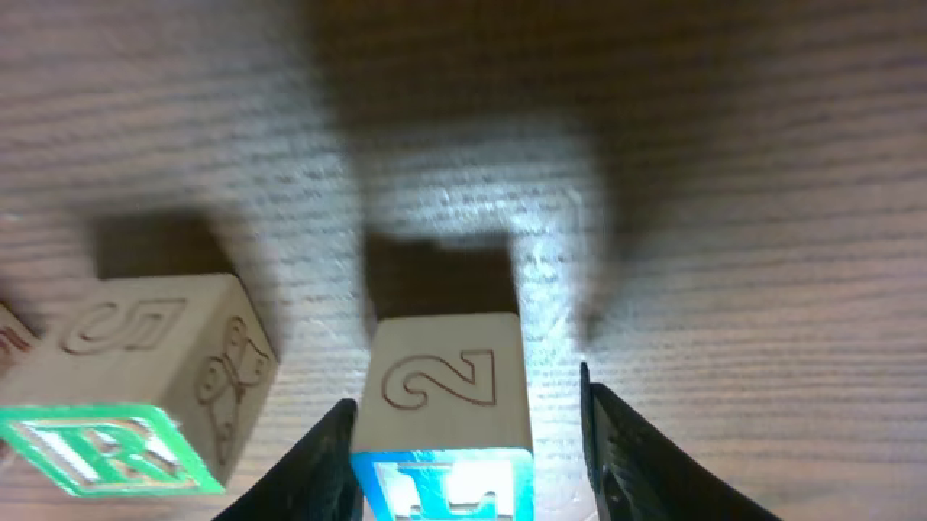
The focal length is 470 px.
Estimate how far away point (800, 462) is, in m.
0.126
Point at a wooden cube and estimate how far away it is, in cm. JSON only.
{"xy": [133, 397], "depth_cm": 7.0}
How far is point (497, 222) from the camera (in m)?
0.083
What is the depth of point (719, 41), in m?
0.064
